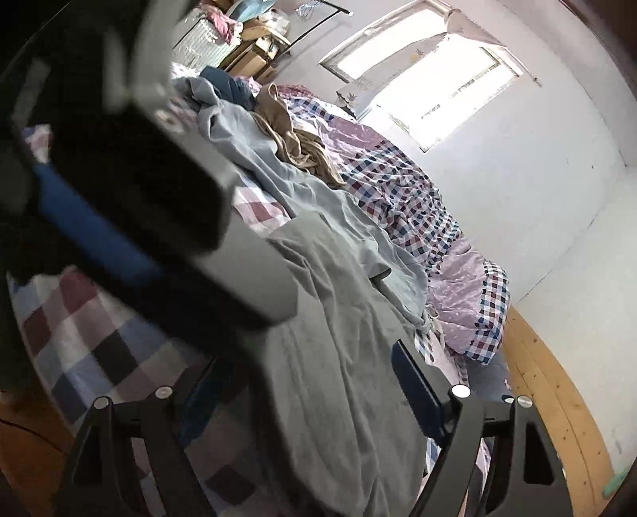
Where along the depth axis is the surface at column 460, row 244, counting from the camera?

approx. 978 millimetres

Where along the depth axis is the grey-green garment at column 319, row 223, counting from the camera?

approx. 265 millimetres

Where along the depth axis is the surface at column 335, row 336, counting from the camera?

approx. 167 millimetres

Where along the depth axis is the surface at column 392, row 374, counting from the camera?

approx. 211 millimetres

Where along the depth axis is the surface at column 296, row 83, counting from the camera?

approx. 1266 millimetres

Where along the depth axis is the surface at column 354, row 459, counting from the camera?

approx. 122 millimetres

